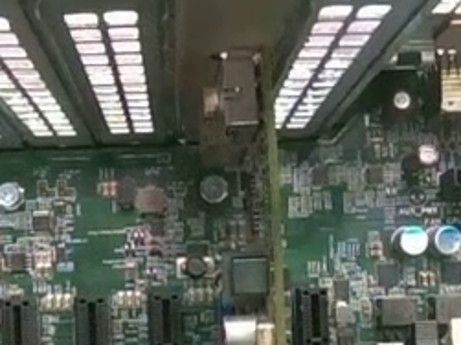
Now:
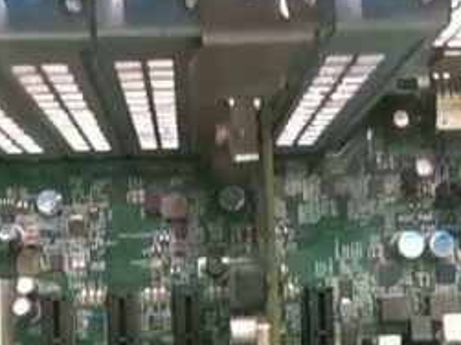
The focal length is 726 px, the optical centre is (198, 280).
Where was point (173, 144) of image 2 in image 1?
[147, 127]
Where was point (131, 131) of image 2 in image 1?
[97, 111]
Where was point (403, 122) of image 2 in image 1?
[403, 104]
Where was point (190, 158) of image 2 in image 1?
[167, 145]
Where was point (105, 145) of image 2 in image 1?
[70, 130]
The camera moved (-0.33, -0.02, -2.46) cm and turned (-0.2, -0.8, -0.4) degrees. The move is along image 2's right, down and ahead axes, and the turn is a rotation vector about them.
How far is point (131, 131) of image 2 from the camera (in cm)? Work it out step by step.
Same point in image 1: (97, 111)
Lens distortion: small
With the camera's turn undone = (97, 111) rotated by (0.2, 0.8, 0.4) degrees = (108, 108)
Shift in x = 108 - 131 = -23 px
Pixels from centre = 108 - 198 = -90 px
Depth = (focal length × move right - pixels from centre × move ahead) / shift = (726 × (-0.33) - (-90) × (-2.46)) / (-23) = (-239.58 - 221.4) / (-23) = -460.98 / (-23) = 20.0 cm
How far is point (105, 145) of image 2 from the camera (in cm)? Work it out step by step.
Same point in image 1: (70, 130)
Lens distortion: small
With the camera's turn undone = (70, 130) rotated by (0.2, 0.8, 0.4) degrees = (81, 127)
Shift in x = 81 - 105 = -24 px
Pixels from centre = 81 - 198 = -117 px
Depth = (focal length × move right - pixels from centre × move ahead) / shift = (726 × (-0.33) - (-117) × (-2.46)) / (-24) = (-239.58 - 287.82) / (-24) = -527.4 / (-24) = 22.0 cm
